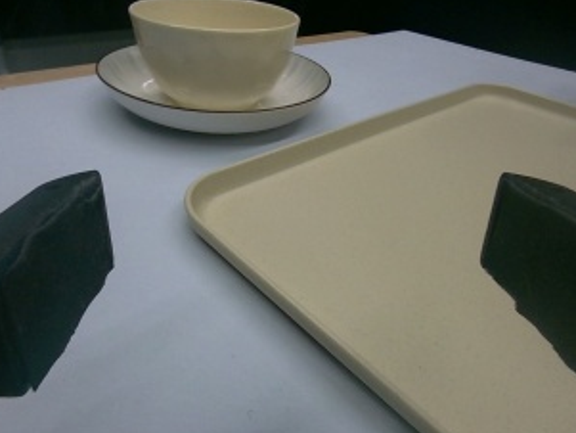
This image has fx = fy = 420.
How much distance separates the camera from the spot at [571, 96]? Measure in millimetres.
462 mm
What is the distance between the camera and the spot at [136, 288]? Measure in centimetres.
16.6 cm
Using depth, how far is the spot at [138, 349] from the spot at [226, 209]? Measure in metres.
0.090 m
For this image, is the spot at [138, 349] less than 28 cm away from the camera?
yes
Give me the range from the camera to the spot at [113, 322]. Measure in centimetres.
15.0 cm
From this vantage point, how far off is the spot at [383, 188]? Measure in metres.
0.251 m
